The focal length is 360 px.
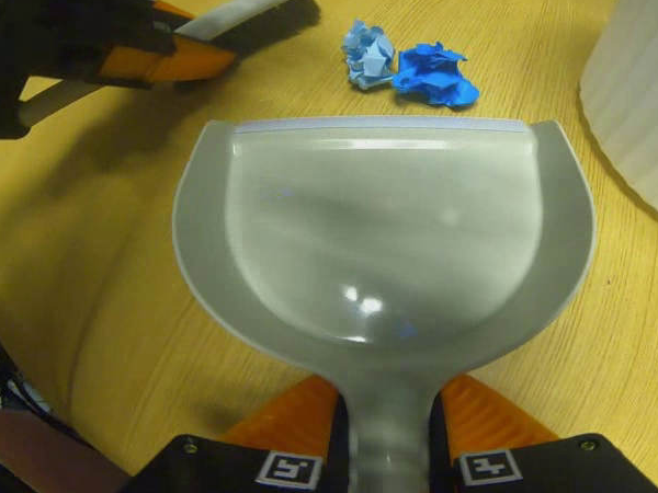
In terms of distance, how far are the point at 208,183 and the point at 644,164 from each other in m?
0.26

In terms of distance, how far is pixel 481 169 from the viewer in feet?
0.55

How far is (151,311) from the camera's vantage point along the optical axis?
204mm

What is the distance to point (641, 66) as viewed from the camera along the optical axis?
10.5cm

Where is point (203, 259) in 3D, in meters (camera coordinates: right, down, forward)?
(-0.060, 0.008, 0.161)

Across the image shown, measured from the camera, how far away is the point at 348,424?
4.10 inches

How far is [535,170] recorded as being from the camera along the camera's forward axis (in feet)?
0.53

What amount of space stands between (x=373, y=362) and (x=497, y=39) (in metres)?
0.29

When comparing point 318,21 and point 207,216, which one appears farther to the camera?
point 318,21

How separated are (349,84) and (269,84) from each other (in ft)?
0.21

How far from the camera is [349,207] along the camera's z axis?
180 mm

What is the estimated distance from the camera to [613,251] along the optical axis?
0.530 feet

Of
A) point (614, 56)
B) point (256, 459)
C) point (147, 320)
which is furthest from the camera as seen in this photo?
point (147, 320)

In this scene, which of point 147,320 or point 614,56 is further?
point 147,320

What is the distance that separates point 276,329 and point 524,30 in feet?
1.10

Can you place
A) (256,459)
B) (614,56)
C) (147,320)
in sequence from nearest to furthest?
(256,459) → (614,56) → (147,320)

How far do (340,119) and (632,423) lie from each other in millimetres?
278

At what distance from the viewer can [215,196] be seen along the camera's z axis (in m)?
0.18

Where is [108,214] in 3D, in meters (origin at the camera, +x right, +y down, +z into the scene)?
(-0.173, -0.023, 0.233)

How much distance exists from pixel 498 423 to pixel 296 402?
71 mm

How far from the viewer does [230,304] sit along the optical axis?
0.505ft

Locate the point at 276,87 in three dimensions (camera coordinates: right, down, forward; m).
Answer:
(-0.043, -0.134, 0.238)

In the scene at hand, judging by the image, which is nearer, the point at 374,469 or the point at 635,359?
the point at 374,469
